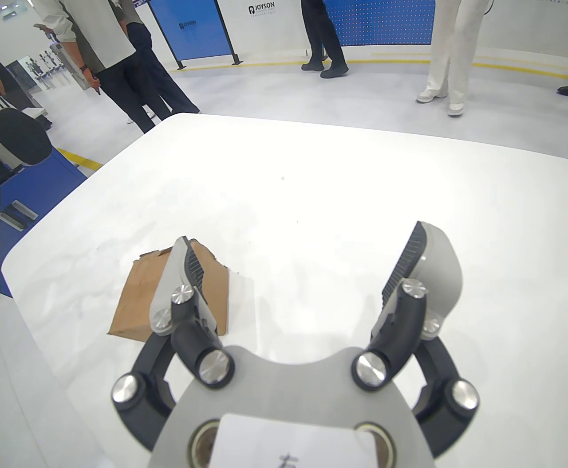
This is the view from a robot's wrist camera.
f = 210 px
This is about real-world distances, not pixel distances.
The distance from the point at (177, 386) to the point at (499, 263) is thirty-eight centimetres.
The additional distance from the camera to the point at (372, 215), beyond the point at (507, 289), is nine centimetres.
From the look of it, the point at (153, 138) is sixty centimetres from the camera.
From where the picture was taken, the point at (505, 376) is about seventeen centimetres away.
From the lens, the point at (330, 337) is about twenty-two centimetres away.
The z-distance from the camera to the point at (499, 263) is twenty-three centimetres.
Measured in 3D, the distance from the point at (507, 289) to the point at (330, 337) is nineteen centimetres.
